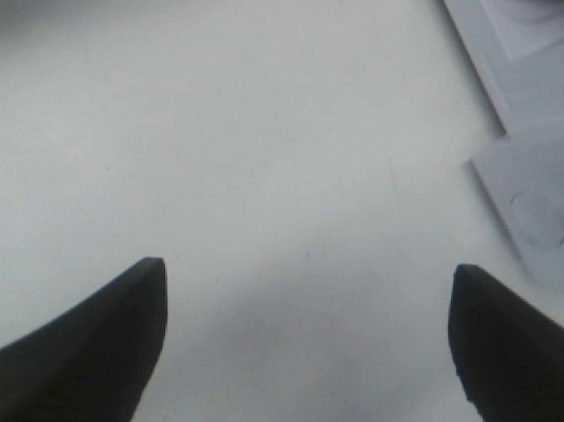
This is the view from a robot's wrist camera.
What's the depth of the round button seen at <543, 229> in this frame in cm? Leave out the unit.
28.5
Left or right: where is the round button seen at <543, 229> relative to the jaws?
right
